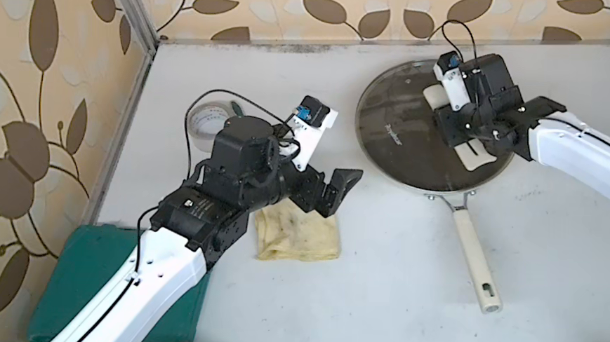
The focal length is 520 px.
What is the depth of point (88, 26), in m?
1.010
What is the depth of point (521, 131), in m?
0.650
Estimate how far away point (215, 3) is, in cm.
117.8
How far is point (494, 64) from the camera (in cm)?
71.9
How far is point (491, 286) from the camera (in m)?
0.749
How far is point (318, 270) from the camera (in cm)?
89.9
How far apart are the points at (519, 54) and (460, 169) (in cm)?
46.9
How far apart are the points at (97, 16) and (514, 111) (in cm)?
85.0
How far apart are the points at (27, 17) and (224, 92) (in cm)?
45.5
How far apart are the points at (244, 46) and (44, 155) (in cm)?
48.4
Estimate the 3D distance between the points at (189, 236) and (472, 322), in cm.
52.3
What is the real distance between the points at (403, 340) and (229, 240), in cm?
41.1
